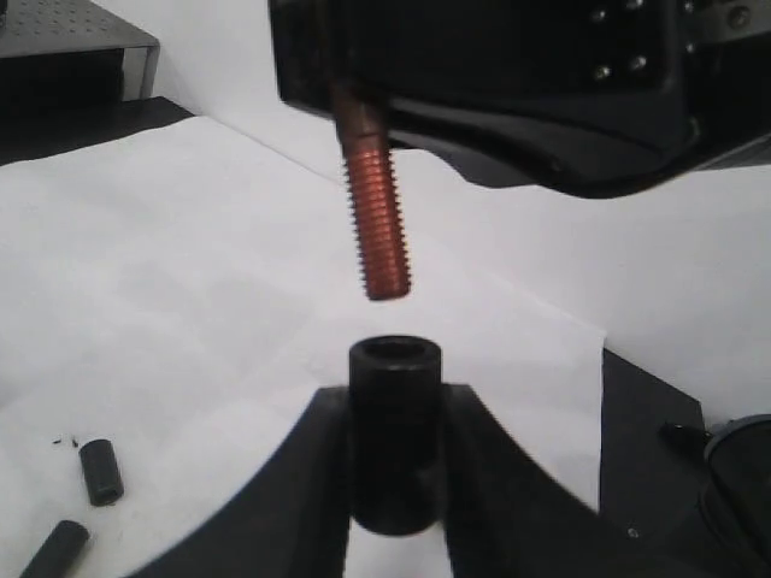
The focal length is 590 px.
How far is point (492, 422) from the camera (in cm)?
9.9
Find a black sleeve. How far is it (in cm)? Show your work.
Location: (395, 449)
Endpoints: (394, 336), (397, 536)
Span in pixels = √((397 - 394)² + (536 - 336)²) = 200 px
True span ≈ 3.6 cm
Distance = focal length × true span / span in pixels = 590 × 3.6 / 200 = 10.6 cm
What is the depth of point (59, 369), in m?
0.392
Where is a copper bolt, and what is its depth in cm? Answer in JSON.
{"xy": [375, 218], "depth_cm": 10.3}
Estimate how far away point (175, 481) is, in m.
0.361
